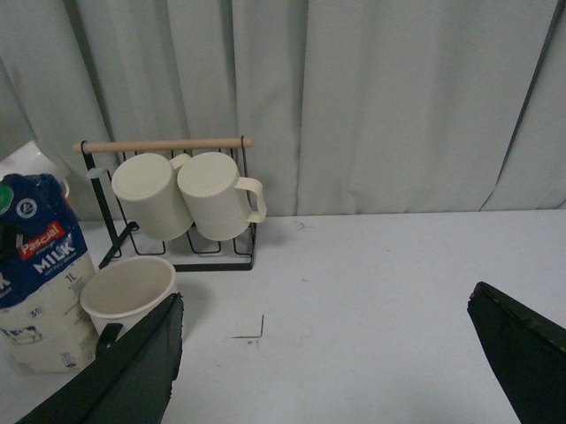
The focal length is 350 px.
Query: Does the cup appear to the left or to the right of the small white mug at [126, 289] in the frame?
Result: right
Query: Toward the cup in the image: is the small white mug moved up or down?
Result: up
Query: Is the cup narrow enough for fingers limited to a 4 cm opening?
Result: Nope.
